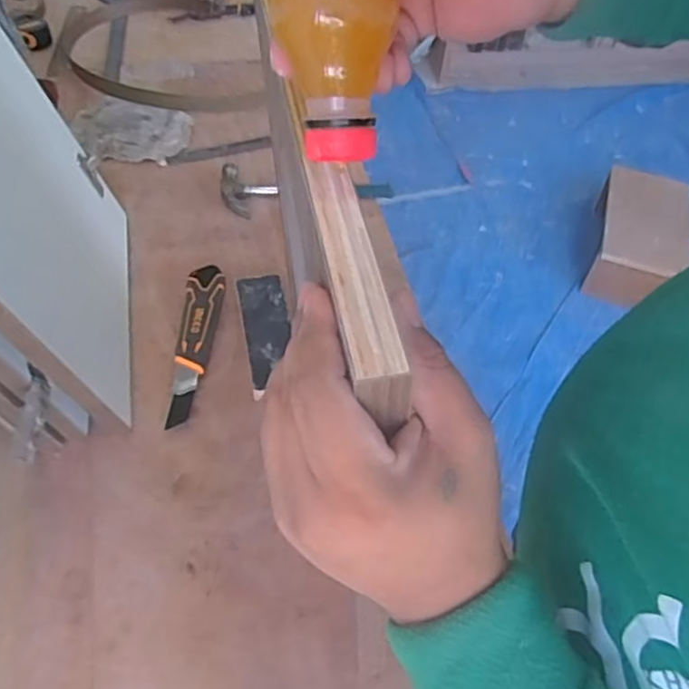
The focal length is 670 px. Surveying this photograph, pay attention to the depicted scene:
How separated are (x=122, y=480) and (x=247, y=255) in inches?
13.53

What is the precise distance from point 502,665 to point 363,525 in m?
0.079

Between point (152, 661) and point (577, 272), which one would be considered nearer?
point (152, 661)

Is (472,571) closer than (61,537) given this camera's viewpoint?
Yes

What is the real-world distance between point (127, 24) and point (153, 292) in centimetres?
70.3

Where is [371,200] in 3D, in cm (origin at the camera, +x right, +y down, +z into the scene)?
(4.2, -21.7, 98.4)

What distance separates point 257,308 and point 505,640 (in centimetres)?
61.7

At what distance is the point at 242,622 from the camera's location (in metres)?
0.625

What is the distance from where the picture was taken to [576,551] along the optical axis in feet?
0.970

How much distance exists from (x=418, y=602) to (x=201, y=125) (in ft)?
3.174

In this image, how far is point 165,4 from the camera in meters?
1.292

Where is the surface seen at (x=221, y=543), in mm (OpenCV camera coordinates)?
(-116, 189, 663)

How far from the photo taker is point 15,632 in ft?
2.037

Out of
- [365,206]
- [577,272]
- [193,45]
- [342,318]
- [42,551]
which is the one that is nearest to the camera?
[342,318]

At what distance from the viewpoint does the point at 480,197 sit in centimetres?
194.4

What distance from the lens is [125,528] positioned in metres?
0.676

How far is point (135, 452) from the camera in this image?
726mm

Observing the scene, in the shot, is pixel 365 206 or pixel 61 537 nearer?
pixel 61 537

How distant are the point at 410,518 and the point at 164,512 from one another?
0.505 metres

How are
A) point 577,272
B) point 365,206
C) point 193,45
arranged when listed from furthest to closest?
point 577,272
point 193,45
point 365,206

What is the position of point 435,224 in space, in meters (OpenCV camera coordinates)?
(0.262, -0.345, 1.856)

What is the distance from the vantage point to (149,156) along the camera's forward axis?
101.2cm

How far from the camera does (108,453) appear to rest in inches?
28.59
